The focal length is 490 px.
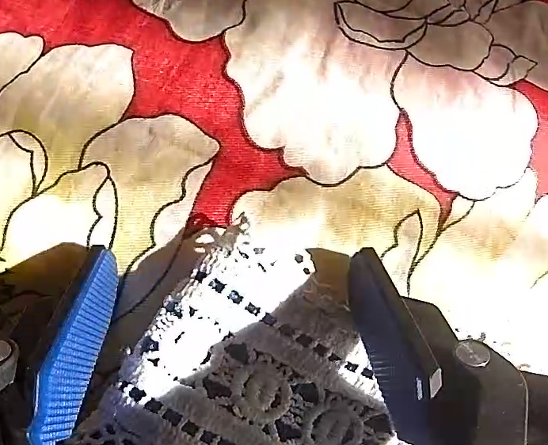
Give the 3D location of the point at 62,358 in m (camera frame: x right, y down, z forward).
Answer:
(-0.037, 0.026, 0.080)

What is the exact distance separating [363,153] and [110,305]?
78 millimetres

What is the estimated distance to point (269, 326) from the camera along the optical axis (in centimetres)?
11.4

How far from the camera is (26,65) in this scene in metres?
0.131

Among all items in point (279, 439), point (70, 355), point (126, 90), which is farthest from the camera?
point (126, 90)

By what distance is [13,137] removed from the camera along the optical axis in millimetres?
125

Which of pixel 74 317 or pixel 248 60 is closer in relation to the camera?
pixel 74 317

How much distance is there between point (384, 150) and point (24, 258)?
10.3 cm

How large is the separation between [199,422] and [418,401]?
0.163ft

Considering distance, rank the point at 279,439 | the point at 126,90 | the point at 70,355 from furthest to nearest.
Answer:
the point at 126,90
the point at 279,439
the point at 70,355

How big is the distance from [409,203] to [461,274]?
0.025 metres

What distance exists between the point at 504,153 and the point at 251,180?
8.1 cm

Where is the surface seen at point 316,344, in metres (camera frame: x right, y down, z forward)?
(0.010, 0.029, 0.114)

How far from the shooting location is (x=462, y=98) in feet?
0.473

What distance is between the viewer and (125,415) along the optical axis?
101 mm

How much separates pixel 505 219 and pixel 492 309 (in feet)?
0.090

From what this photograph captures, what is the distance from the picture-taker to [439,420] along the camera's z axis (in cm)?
7.4

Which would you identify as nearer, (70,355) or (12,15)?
(70,355)

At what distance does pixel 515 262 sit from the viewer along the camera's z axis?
0.133m

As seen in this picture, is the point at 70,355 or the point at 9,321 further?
the point at 9,321

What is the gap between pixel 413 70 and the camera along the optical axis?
0.144 meters

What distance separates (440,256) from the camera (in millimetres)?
129

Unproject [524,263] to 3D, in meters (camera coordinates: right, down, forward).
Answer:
(0.075, 0.015, 0.133)
